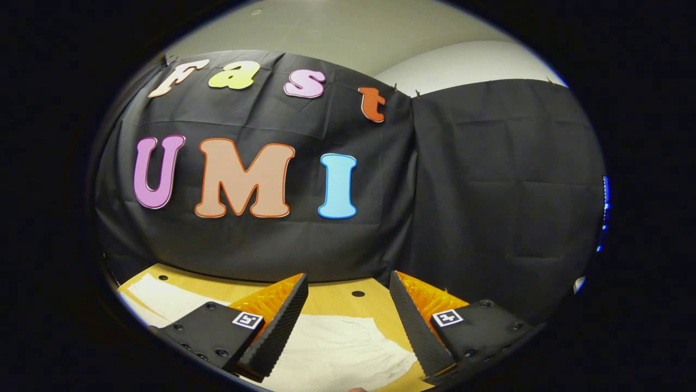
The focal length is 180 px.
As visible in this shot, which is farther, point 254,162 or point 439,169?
point 439,169

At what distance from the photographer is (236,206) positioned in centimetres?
51.5

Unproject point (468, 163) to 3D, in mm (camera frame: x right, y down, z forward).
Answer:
(621, -214, 724)

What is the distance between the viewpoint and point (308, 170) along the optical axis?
2.110 ft

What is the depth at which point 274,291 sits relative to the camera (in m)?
0.110

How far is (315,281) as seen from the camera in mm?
689

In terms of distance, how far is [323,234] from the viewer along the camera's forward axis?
0.674m

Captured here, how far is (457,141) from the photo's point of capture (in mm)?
767

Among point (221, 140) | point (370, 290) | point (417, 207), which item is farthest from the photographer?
point (417, 207)

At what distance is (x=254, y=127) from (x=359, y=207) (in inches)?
22.59

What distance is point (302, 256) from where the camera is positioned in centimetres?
63.7

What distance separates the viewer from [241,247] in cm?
53.2

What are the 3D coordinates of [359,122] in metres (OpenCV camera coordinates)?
(0.053, -0.422, 0.761)

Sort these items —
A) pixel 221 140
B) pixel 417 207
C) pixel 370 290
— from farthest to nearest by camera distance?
1. pixel 417 207
2. pixel 370 290
3. pixel 221 140

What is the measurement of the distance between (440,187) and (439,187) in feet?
0.033

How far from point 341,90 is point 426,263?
44.92 inches

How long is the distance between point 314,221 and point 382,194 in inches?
13.56

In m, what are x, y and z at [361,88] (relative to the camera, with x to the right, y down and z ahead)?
(0.069, -0.688, 0.761)

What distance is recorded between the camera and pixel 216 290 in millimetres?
419

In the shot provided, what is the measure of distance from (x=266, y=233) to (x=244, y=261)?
6.47 inches

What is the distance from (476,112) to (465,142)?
233 mm

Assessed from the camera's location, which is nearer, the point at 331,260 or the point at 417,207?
the point at 331,260

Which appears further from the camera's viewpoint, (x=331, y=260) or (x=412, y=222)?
(x=412, y=222)
